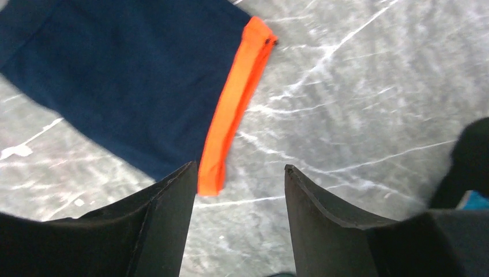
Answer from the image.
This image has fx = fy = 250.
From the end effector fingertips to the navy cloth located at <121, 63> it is 15.9cm.
